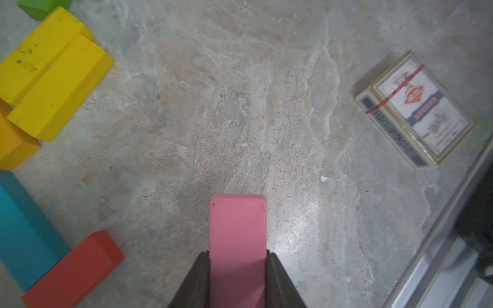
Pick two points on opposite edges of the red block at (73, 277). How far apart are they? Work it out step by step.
Physical span ≈ 2.9 cm
Endpoints: (59, 261), (88, 293)
Span in pixels = sqrt((88 - 59)^2 + (293 - 261)^2) = 43 px
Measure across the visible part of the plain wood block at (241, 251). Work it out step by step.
Physical span ≈ 2.6 cm
Endpoints: (209, 251), (266, 251)
Span in pixels = 266 - 209 = 57 px
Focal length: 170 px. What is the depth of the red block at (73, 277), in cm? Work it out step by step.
Distance = focal length * physical span / span in pixels = 170 * 2.9 / 43 = 11.5 cm
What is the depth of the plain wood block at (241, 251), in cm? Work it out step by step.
Distance = focal length * physical span / span in pixels = 170 * 2.6 / 57 = 7.8 cm
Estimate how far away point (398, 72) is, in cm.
15.5
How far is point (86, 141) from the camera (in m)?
0.146
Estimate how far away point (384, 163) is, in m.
0.160
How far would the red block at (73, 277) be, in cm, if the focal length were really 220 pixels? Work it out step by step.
Distance = focal length * physical span / span in pixels = 220 * 2.9 / 43 = 14.8 cm
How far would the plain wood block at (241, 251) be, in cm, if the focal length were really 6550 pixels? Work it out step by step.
Distance = focal length * physical span / span in pixels = 6550 * 2.6 / 57 = 298.8 cm
